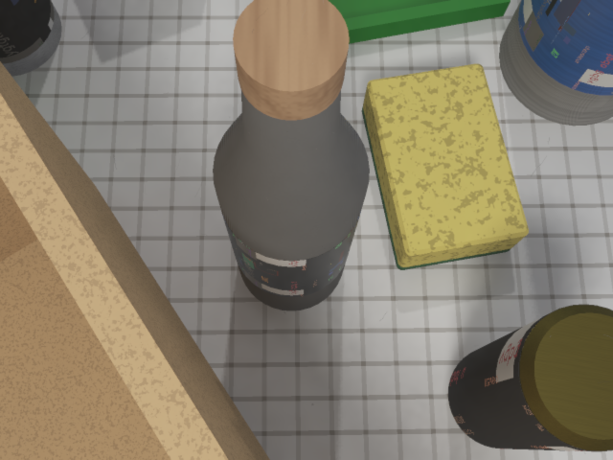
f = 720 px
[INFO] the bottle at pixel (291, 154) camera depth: 22.0 centimetres.
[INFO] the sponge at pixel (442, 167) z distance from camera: 38.6 centimetres.
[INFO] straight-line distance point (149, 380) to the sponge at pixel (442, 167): 25.1 centimetres.
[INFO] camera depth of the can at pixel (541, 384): 25.7 centimetres.
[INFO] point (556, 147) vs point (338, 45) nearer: Point (338, 45).
